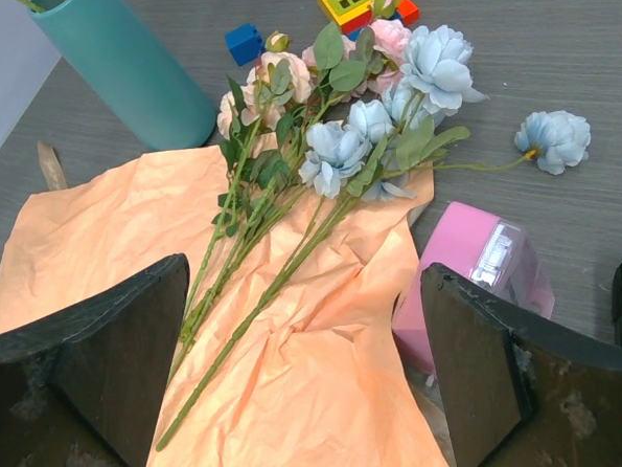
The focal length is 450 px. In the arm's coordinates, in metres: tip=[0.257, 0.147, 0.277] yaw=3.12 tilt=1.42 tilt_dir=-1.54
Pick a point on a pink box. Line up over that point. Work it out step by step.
Pink box: pixel (479, 244)
Spot straight below the gripper: (396, 375)
Gap right in the image ~ 0.060 m
Gap up in the image ~ 0.031 m
Image right, in the arm's axes = (cos(yaw), sin(yaw)) = (cos(3.12), sin(3.12)) = (-1.000, 0.022)
Image up, in the arm's axes = (-sin(yaw), cos(yaw)) = (-0.022, -1.000)
Move = gap right * image right + gap up * image up = 0.060 * (-1.000, 0.022) + 0.031 * (-0.022, -1.000) = (-0.061, -0.030) m
New position = tip + move = (0.257, 0.147) + (-0.061, -0.030) = (0.196, 0.117) m
Length of the move = sqrt((-0.061)**2 + (-0.030)**2) = 0.068 m
Lined up to begin with (within 0.02 m)? 0.068 >= 0.02, so no
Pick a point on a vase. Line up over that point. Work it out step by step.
Vase: pixel (107, 43)
Spot straight below the gripper: (396, 375)
Gap right in the image ~ -0.230 m
Gap up in the image ~ 0.297 m
Image right, in the arm's axes = (cos(yaw), sin(yaw)) = (cos(3.12), sin(3.12)) = (-1.000, 0.022)
Image up, in the arm's axes = (-sin(yaw), cos(yaw)) = (-0.022, -1.000)
Move = gap right * image right + gap up * image up = -0.230 * (-1.000, 0.022) + 0.297 * (-0.022, -1.000) = (0.223, -0.302) m
New position = tip + move = (0.257, 0.147) + (0.223, -0.302) = (0.480, -0.155) m
Length of the move = sqrt(0.223**2 + (-0.302)**2) = 0.375 m
Lined up to begin with (within 0.02 m)? 0.375 >= 0.02, so no
